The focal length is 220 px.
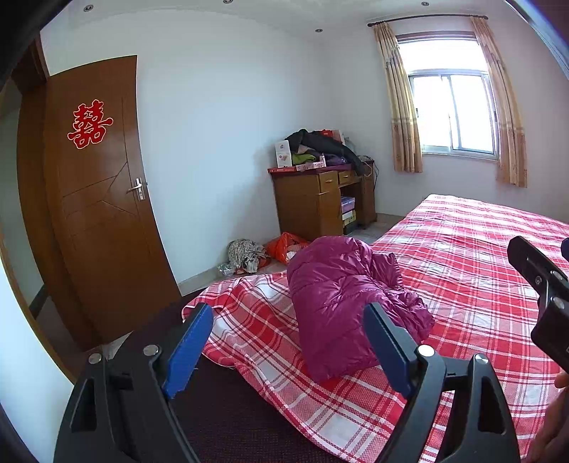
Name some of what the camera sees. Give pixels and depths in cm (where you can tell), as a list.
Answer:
- curtained window (451,114)
- red plaid sheet (469,270): 43.1 cm
- brown door (96,199)
- wooden desk (320,202): 180.6 cm
- magenta puffer jacket (341,299): 37.1 cm

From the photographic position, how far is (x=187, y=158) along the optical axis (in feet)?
4.926

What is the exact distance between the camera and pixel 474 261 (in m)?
0.460

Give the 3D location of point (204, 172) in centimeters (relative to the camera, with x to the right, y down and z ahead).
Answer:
(-67.5, -58.7, 162.7)

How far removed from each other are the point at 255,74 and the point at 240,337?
227.4 centimetres

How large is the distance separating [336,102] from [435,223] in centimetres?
239.5

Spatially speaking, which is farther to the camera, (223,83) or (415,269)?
(223,83)

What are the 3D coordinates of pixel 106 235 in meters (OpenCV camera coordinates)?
(-1.142, -0.058, 1.035)

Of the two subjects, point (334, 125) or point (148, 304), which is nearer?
point (148, 304)

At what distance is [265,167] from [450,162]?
1.980 meters

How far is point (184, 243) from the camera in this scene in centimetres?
163.5

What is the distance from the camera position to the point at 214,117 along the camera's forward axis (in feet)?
5.092

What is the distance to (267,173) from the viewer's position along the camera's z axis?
204.5cm

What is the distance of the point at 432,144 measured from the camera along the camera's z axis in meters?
1.881

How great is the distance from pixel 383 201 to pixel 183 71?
101.26 inches

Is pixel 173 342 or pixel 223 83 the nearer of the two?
pixel 173 342

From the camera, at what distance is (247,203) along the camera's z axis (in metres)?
1.967

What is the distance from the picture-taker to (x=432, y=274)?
0.457 metres
